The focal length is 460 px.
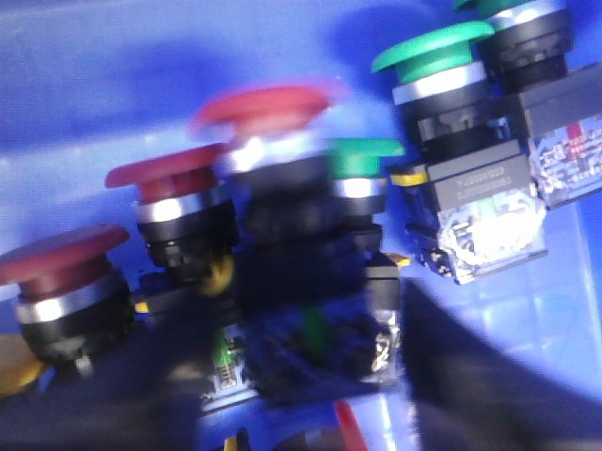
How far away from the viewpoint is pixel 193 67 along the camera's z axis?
0.509ft

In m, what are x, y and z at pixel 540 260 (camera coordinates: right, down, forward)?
(0.093, 0.021, 0.182)

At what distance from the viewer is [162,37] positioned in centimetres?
15.2

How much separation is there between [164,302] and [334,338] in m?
0.050

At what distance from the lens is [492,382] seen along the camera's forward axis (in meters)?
0.073

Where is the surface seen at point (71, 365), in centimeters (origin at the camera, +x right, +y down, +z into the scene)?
(-6.1, 4.2, 12.3)

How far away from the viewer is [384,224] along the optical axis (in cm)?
16.8

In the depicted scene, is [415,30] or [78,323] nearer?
[78,323]

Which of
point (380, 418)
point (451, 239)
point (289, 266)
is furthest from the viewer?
point (380, 418)

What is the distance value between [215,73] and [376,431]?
0.453 feet

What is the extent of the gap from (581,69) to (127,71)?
146 mm

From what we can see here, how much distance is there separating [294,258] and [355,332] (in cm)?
2.3

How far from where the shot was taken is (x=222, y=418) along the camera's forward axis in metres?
0.154

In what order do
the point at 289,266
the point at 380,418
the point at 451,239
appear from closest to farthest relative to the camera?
the point at 289,266 < the point at 451,239 < the point at 380,418

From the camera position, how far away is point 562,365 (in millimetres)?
185

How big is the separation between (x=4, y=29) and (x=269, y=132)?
3.80 inches

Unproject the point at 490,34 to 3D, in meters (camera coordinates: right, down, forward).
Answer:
(0.055, -0.050, 0.136)

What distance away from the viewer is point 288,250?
11.0cm

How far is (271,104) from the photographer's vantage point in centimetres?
10.9

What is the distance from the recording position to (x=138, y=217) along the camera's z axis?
0.129 m

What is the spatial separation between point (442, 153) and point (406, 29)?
0.168 feet

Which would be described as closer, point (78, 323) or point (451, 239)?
point (78, 323)

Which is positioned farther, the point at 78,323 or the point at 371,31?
the point at 371,31
